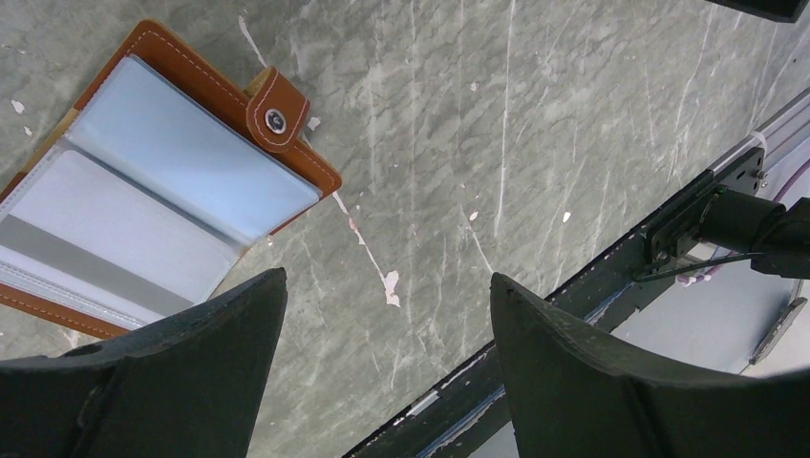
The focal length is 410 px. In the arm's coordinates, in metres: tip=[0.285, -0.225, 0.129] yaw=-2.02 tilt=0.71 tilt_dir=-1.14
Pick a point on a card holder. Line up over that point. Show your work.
Card holder: at (162, 191)
Where the gripper would land: (299, 198)
Offset right in the picture ≈ -0.069 m
Offset up in the picture ≈ 0.017 m
Picture right, in the arm's axes = (cos(yaw), sin(yaw)) = (cos(-2.02), sin(-2.02)) = (-0.434, -0.901)
Picture up, in the arm's axes = (-sin(yaw), cos(yaw)) = (0.901, -0.434)
Move = offset right × picture right + offset up × picture up = -0.069 × (-0.434, -0.901) + 0.017 × (0.901, -0.434) = (0.045, 0.055) m
Goal = tip + move = (0.285, -0.225) + (0.045, 0.055) = (0.330, -0.170) m
Length of the move = √(0.045² + 0.055²) = 0.071 m
Lined up before moving (within 0.02 m)? 0.071 ≥ 0.02, so no
